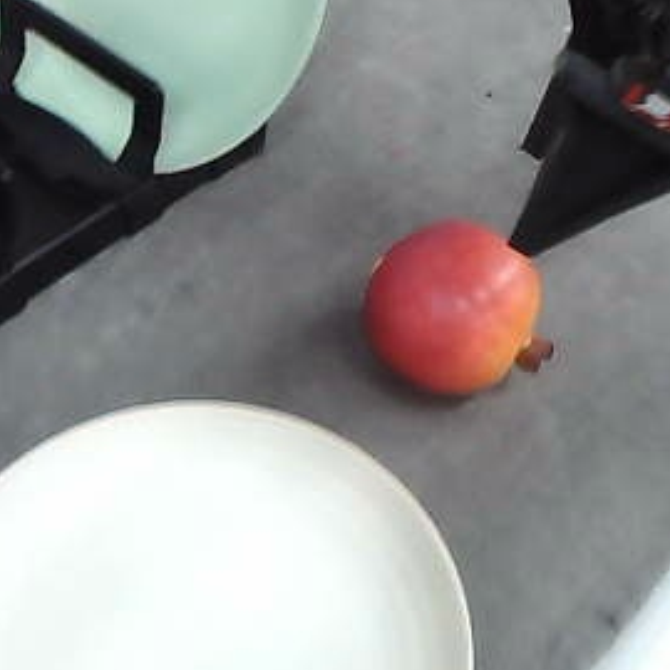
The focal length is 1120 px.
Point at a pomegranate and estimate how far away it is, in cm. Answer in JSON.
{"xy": [447, 299], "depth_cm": 49.5}
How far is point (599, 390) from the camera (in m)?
0.56
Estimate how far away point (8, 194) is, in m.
0.49
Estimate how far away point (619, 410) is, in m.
0.55
